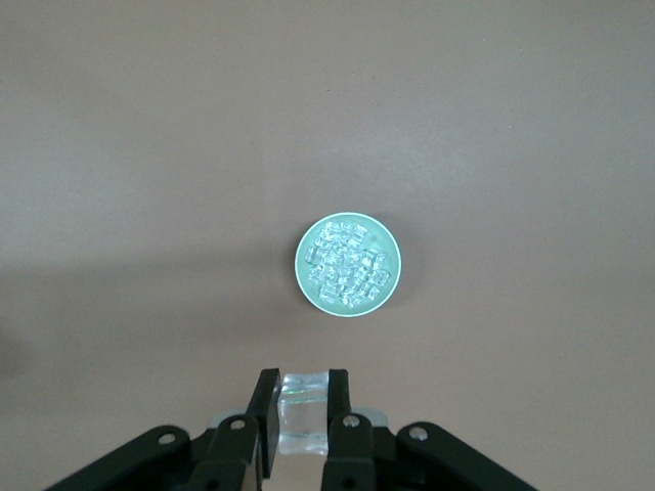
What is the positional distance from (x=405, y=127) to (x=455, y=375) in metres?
0.360

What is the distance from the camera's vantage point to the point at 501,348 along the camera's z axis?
566 millimetres

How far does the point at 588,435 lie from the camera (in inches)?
22.83

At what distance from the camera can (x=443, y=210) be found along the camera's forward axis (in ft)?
1.787

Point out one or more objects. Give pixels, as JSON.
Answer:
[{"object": "clear cube", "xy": [303, 410]}]

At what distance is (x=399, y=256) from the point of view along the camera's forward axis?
1.639 feet

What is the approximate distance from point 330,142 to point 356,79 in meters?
0.090

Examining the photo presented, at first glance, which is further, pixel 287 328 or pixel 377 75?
pixel 287 328

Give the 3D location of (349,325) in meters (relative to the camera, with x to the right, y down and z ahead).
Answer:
(0.028, 0.112, 0.566)

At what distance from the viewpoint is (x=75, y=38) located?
0.526 m

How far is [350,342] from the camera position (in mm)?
569

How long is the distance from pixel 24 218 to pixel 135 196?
16.6 centimetres

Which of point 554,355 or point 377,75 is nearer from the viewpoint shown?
point 377,75

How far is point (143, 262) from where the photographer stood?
1.840 ft

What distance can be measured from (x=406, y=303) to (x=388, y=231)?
12.1 cm

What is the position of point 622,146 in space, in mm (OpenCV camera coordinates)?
(396, -136, 530)

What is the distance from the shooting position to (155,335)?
0.573 metres
